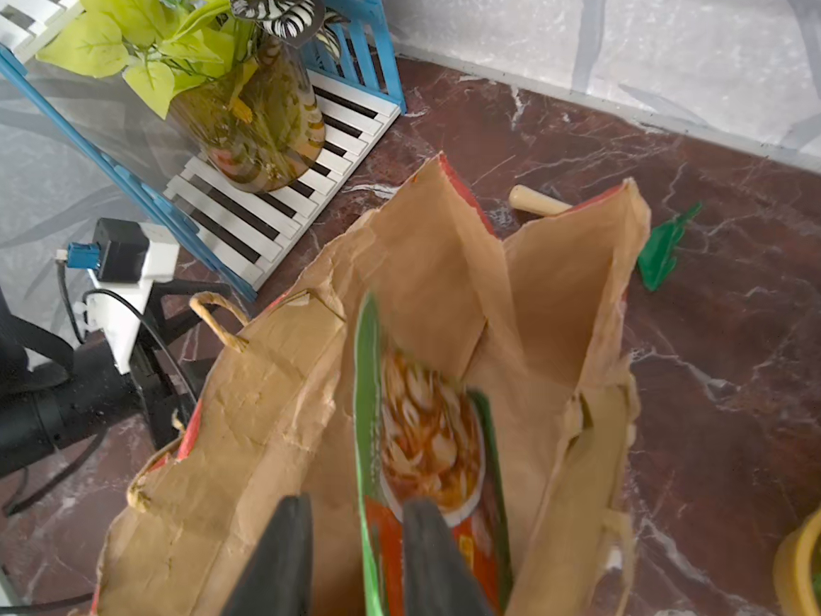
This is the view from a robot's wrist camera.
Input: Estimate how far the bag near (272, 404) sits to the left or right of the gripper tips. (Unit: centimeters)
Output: 4.3 left
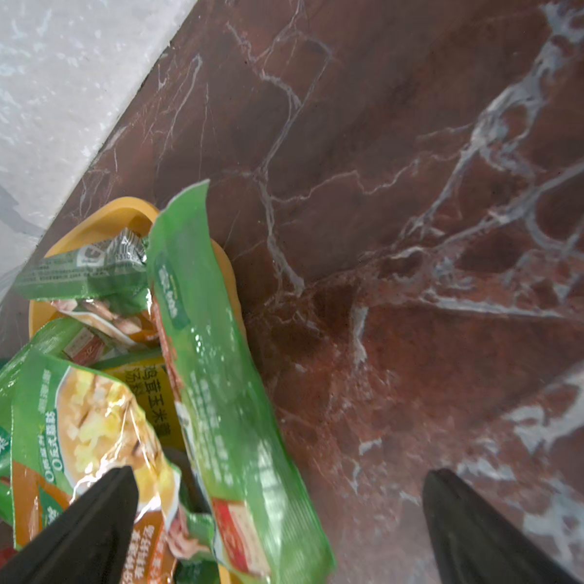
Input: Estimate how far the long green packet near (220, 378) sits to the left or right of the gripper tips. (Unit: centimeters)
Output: 1.9 left
